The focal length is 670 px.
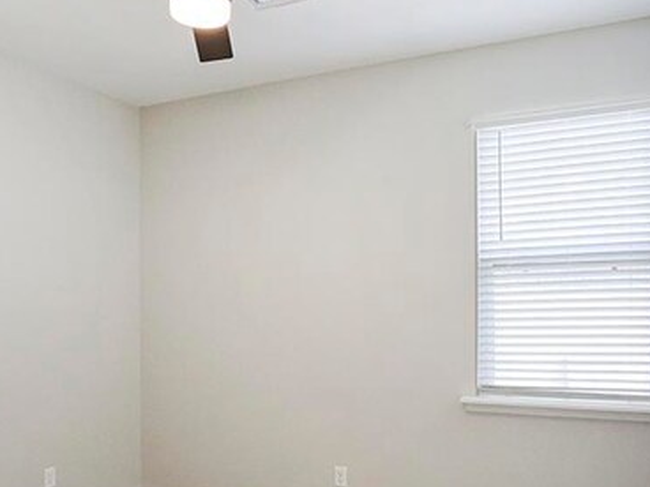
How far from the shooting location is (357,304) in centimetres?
379

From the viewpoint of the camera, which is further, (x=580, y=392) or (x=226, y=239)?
(x=226, y=239)

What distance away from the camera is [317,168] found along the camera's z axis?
3964mm

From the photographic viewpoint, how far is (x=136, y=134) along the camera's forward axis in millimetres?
4495

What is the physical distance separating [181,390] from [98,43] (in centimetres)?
217

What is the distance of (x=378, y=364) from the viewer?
146 inches

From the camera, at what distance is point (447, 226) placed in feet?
11.9

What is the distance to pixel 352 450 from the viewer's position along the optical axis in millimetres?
3757

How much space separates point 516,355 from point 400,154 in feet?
4.04

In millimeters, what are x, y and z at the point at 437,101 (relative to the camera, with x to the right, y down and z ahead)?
(589, -753, 3698)

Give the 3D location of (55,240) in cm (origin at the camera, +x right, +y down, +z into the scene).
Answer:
(-157, -2, 378)

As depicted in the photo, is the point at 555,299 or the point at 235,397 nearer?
the point at 555,299

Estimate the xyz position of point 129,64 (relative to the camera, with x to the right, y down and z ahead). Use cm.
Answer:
(-109, -100, 371)

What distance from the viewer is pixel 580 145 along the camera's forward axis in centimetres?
340

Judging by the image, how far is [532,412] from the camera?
11.1 ft

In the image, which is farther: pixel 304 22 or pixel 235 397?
pixel 235 397

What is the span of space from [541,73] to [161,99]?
7.58 feet

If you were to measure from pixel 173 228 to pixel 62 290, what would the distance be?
864 millimetres

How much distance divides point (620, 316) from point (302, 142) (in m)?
1.94

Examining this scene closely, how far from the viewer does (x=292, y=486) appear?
12.7 ft

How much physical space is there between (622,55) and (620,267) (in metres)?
1.00
